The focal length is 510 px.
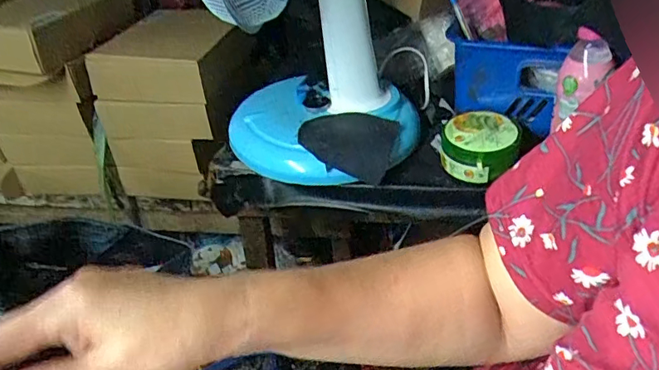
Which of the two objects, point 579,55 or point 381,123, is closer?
point 579,55

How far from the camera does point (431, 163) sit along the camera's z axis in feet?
2.439

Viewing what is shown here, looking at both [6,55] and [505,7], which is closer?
[505,7]

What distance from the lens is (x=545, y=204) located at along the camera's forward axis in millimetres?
288

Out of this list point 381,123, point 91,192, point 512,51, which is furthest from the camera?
point 91,192

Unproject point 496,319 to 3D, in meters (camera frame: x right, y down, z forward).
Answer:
(0.111, 0.090, 0.337)

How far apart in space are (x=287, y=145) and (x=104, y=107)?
0.406 m

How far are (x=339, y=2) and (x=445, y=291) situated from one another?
525 millimetres

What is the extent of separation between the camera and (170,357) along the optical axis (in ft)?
0.812

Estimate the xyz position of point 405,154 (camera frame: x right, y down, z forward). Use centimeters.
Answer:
(11.2, -4.5, 74.5)

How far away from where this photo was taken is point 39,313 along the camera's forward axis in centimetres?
23.9

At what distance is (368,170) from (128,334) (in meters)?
0.505

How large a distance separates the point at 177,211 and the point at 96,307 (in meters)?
0.852

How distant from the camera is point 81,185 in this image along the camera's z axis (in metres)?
1.077

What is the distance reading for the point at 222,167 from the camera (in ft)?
2.539

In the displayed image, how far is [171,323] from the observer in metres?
0.247

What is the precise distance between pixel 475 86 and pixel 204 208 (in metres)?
0.606

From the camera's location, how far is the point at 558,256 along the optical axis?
10.91 inches

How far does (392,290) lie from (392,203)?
1.313ft

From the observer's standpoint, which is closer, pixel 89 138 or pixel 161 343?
pixel 161 343

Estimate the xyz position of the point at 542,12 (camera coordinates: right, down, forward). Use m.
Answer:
(0.286, -0.231, 0.679)

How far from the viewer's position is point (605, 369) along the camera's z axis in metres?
0.223

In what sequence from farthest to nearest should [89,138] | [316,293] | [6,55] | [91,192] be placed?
1. [91,192]
2. [89,138]
3. [6,55]
4. [316,293]
